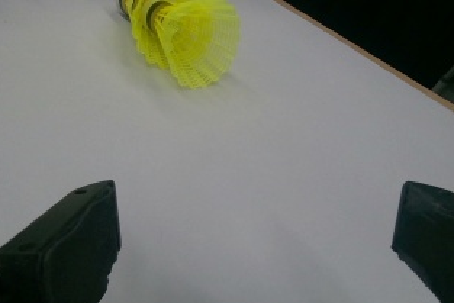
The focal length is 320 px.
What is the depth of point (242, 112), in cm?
23.8
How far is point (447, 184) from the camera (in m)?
0.25
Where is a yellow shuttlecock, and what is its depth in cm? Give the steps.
Pixel: (184, 29)
Edges: (138, 44), (237, 44)
Size in pixels = 237 - 138 = 99 px
Actual size ≈ 7.5 cm
Depth = focal length * actual size / size in pixels = 320 * 7.5 / 99 = 24.2 cm
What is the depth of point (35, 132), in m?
0.17
